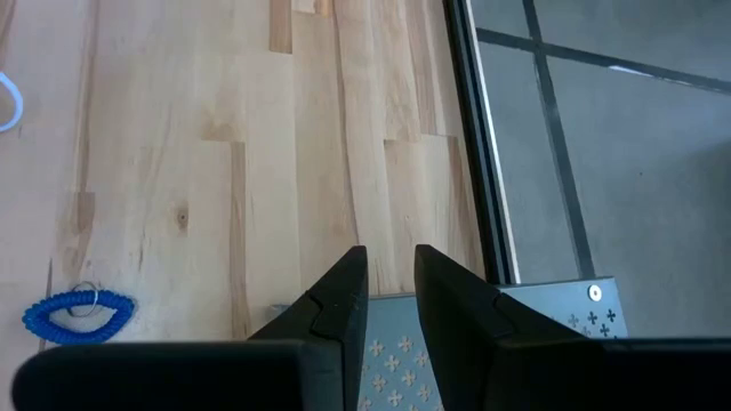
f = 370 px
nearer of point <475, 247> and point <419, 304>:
point <419, 304>
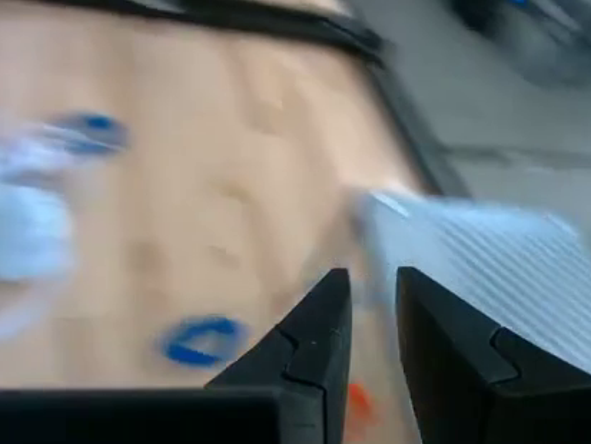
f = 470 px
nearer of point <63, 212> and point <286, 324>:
point <286, 324>
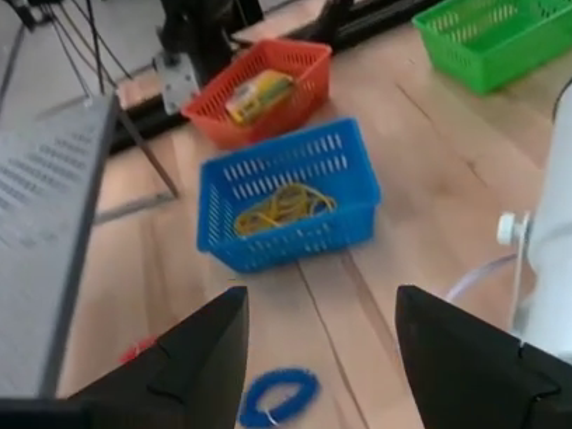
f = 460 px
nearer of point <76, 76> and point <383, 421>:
point <383, 421>
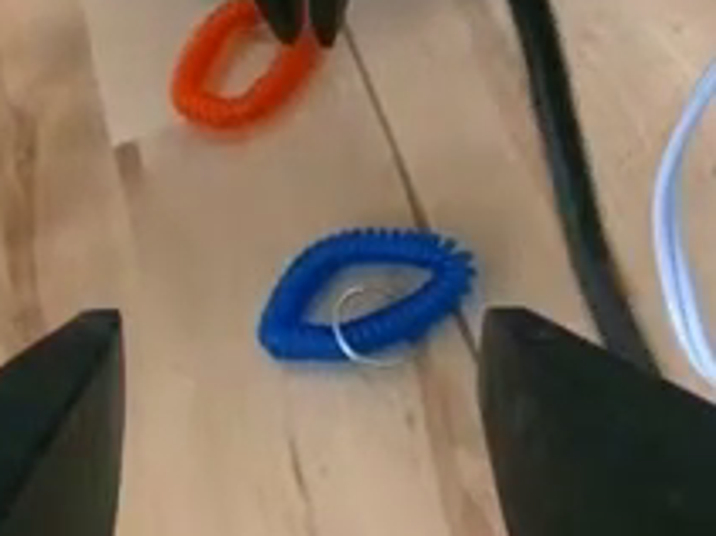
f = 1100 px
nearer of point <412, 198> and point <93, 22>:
point <412, 198>
